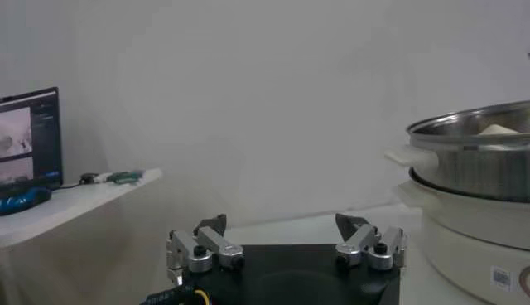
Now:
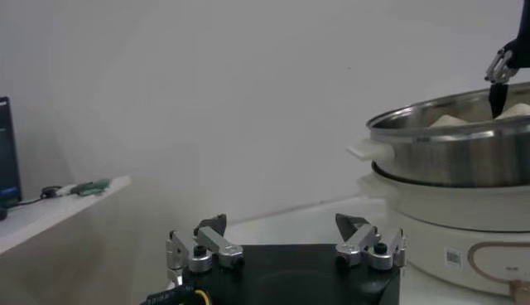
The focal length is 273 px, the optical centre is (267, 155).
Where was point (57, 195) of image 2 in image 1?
[94, 181]
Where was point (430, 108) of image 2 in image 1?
[478, 117]
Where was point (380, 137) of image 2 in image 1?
[422, 143]
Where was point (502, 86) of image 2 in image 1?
out of view
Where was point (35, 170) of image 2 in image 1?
[76, 157]
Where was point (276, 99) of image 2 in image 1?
[309, 100]
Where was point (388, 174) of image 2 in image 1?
[429, 183]
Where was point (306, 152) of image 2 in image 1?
[337, 156]
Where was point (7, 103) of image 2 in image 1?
[56, 92]
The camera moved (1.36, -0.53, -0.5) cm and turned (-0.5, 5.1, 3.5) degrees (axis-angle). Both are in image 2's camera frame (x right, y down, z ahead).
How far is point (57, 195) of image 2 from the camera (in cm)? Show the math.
In image 1: (94, 181)
Lens distortion: small
With the camera's turn undone = (94, 181) rotated by (0.5, -5.1, -3.5) degrees = (60, 192)
Parallax in x = 60 - 57 = 3 px, too small to triangulate
Depth ≈ 57.0 cm
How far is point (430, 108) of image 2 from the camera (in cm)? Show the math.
In image 1: (478, 117)
Lens distortion: small
With the camera's turn undone = (478, 117) rotated by (0.5, -5.1, -3.5) degrees = (439, 106)
Parallax in x = 439 - 430 = 9 px, too small to triangulate
Depth ≈ 52.0 cm
